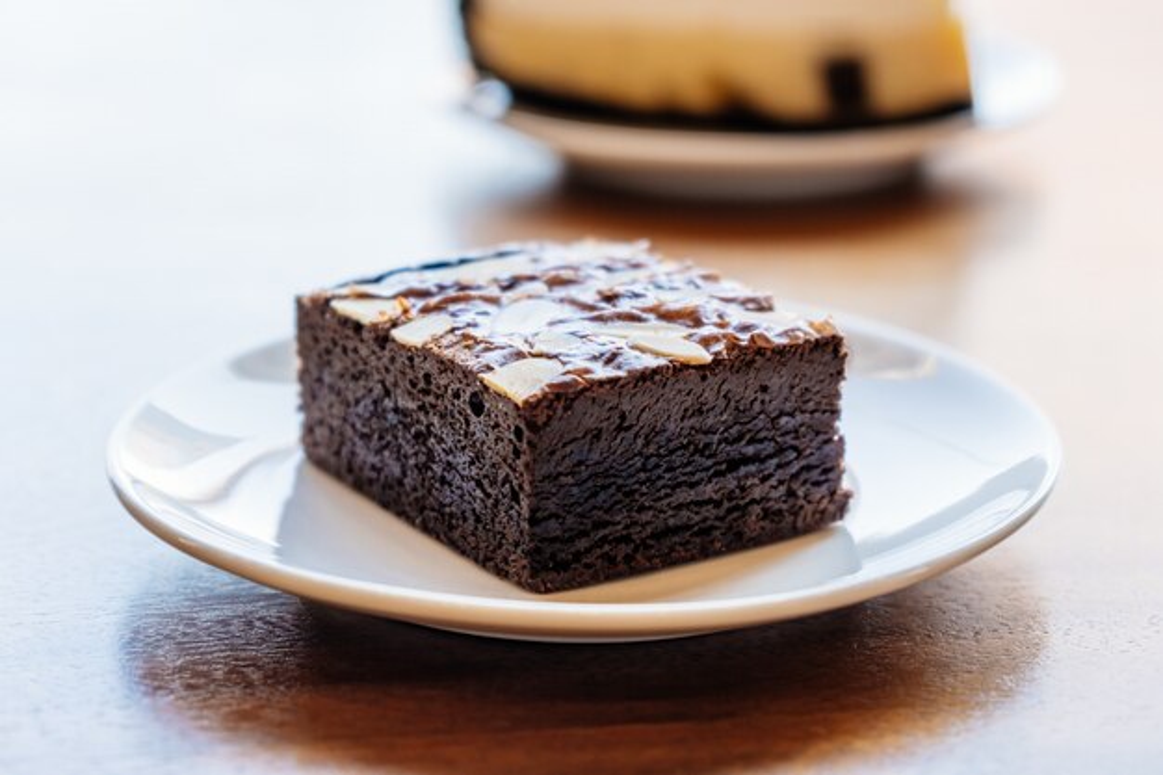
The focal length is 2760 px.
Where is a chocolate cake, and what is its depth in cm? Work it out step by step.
Position in the image: (576, 409)
Edges: (301, 380), (840, 439)
Size in the image = √((840 - 301)² + (439 - 380)²) = 542 px
Actual size ≈ 8.7 cm
Distance from the camera = focal length · actual size / size in the image = 2760 · 8.7 / 542 = 44.3 cm
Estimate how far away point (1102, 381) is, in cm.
55.0
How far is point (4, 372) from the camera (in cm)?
55.0
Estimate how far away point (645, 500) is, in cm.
43.6
